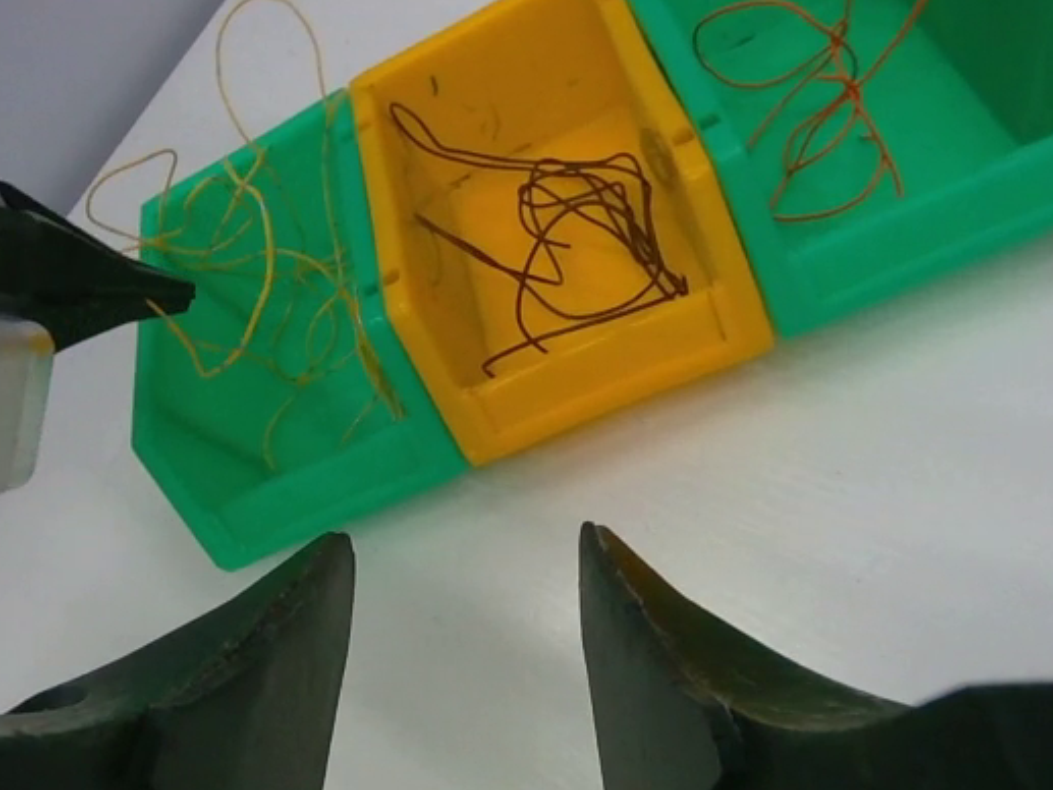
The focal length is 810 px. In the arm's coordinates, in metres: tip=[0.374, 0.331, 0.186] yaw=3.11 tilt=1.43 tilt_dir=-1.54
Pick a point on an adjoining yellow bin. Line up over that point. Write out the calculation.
Adjoining yellow bin: pixel (550, 72)
Going straight down, the gripper lands at: (669, 716)
Error right in the picture ≈ -0.006 m
Error up in the picture ≈ 0.270 m
Picture right, in the arm's axes = (cos(yaw), sin(yaw)) = (cos(3.11), sin(3.11)) = (-1.000, 0.032)
Picture up, in the arm's axes = (-sin(yaw), cos(yaw)) = (-0.032, -1.000)
Move = error right * picture right + error up * picture up = -0.006 * (-1.000, 0.032) + 0.270 * (-0.032, -1.000) = (-0.003, -0.270) m
New position = tip + move = (0.374, 0.331) + (-0.003, -0.270) = (0.371, 0.061) m
Length of the move = sqrt((-0.003)^2 + (-0.270)^2) = 0.270 m
Already lined up (within 0.02 m)? 0.270 >= 0.02, so no
